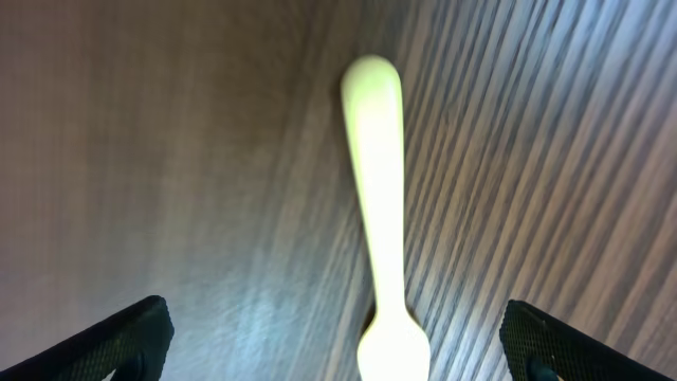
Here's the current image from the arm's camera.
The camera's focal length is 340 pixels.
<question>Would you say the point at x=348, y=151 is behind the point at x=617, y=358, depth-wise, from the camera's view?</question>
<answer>yes</answer>
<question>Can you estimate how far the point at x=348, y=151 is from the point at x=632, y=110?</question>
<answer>4.4 inches</answer>
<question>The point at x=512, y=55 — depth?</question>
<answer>5.0 inches</answer>
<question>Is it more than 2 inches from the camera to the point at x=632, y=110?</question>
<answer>yes</answer>
